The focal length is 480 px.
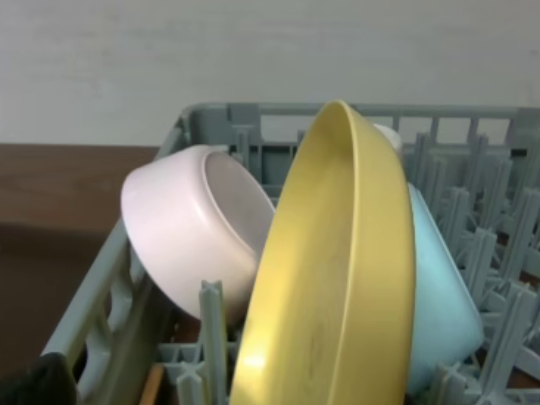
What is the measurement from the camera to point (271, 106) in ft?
1.534

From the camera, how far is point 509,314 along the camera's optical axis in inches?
9.46

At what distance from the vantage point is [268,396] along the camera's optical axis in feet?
0.799

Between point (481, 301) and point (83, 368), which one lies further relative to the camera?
point (481, 301)

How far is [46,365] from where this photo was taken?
0.090 m

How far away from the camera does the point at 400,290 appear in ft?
0.341

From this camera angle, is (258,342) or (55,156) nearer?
(258,342)

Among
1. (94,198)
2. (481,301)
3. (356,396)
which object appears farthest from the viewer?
(94,198)

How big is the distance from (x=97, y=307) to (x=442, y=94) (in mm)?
490

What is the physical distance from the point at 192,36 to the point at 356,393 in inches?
21.17

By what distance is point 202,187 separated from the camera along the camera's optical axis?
27.6 centimetres

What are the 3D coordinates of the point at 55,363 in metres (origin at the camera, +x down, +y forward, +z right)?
(0.031, 0.093, -0.041)

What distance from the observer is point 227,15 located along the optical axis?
555 millimetres

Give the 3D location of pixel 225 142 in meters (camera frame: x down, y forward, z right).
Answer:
(-0.060, 0.483, -0.043)

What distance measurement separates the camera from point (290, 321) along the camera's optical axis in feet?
0.818

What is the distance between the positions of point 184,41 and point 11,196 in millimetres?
257

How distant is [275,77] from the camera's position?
58.3cm

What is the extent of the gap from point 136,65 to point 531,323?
503 millimetres

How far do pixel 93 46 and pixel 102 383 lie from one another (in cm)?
46.4

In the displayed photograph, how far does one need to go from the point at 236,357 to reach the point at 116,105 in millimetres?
427

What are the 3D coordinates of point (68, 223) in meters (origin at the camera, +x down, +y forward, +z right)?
(0.020, 0.474, -0.194)

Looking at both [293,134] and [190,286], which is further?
[293,134]

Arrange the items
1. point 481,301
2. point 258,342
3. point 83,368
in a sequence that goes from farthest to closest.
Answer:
point 481,301, point 258,342, point 83,368
